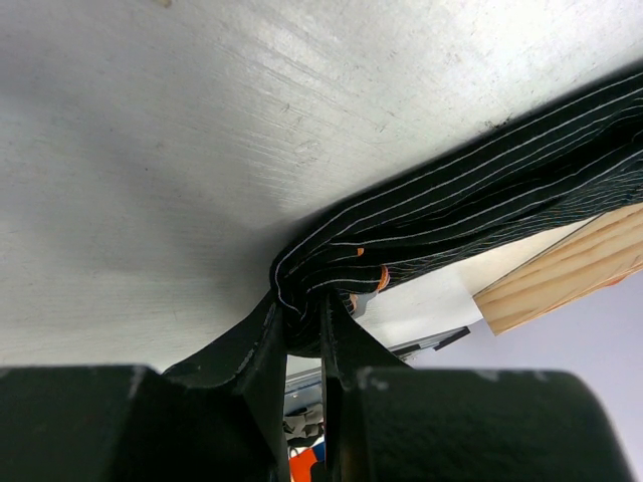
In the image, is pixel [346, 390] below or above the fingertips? Below
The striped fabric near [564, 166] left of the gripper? No
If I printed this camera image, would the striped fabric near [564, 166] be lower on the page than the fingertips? No
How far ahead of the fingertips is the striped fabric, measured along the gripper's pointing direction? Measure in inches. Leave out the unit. 1.4
